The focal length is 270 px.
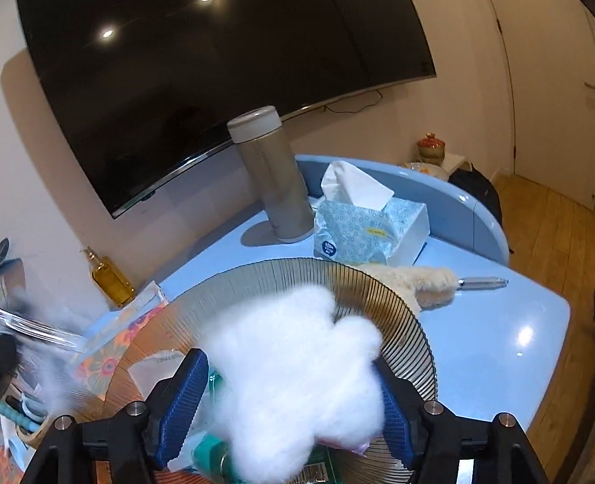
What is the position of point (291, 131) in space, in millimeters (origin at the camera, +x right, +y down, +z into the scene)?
(-10, -258, 600)

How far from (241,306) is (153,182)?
234 millimetres

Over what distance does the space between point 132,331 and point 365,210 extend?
0.38 m

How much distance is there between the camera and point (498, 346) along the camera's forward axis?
0.20 metres

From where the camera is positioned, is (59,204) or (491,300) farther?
(59,204)

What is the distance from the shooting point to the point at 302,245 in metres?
0.42

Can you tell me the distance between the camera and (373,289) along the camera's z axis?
0.771ft

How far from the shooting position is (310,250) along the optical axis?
40.3 centimetres

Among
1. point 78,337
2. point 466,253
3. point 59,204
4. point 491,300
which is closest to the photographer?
point 491,300

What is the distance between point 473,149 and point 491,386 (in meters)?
1.63

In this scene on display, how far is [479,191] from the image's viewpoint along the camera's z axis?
40.83 inches

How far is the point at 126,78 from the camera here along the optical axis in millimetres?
286

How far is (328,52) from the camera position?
470mm

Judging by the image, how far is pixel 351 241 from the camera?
12.66 inches

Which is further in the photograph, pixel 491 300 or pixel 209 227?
pixel 209 227

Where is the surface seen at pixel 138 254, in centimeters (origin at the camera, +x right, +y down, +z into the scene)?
(-31.0, 1.5, 46.8)

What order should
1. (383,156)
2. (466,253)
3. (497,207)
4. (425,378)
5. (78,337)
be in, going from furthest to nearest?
1. (497,207)
2. (383,156)
3. (78,337)
4. (466,253)
5. (425,378)

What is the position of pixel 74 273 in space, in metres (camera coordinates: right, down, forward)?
(-0.423, 0.043, 0.388)

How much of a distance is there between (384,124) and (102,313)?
92.5 cm

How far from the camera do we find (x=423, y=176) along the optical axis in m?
0.33

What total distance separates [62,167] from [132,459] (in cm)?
49.9

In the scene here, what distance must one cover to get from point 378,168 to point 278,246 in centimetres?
19.8

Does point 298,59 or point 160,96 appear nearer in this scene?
point 160,96
